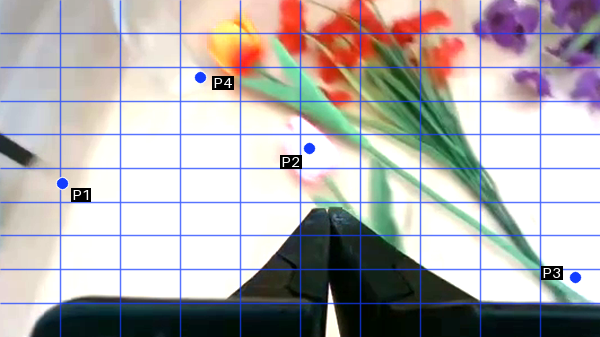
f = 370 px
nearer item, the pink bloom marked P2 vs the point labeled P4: the pink bloom marked P2
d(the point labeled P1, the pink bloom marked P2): 18.2 centimetres
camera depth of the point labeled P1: 25.9 centimetres
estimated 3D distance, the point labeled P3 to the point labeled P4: 30.5 centimetres
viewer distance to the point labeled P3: 25.2 centimetres
